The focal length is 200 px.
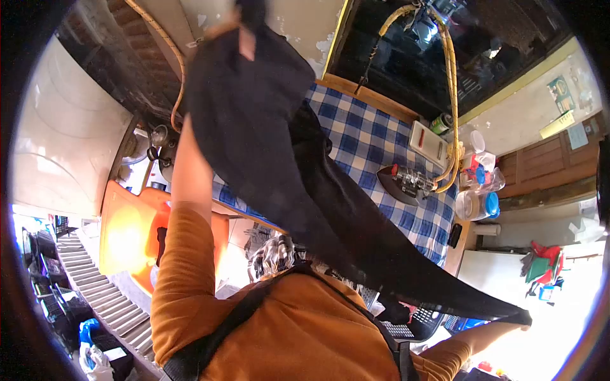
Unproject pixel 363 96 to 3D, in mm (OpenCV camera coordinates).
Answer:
(203, -352, 715)

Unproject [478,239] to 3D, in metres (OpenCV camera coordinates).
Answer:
(1.755, 0.591, 1.458)

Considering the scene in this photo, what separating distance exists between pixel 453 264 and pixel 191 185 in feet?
3.185

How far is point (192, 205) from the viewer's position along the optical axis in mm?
270

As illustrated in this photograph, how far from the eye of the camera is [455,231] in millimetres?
673

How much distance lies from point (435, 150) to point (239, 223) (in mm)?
1233

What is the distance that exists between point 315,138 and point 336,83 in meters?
0.328

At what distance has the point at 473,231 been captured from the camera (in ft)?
4.952

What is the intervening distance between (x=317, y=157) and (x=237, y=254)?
0.876 metres

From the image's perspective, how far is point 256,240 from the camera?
3.982 feet

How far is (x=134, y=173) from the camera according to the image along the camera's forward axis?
111.1cm

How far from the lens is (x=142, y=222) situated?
2.053 feet

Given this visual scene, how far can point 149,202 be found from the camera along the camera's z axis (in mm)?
617

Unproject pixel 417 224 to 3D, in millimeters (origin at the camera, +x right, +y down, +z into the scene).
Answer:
(391, 150, 649)

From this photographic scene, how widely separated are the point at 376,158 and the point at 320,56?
42.3 centimetres

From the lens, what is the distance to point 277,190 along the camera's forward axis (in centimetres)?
56.1

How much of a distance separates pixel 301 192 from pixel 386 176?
0.314 meters

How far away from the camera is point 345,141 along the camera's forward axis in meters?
0.659
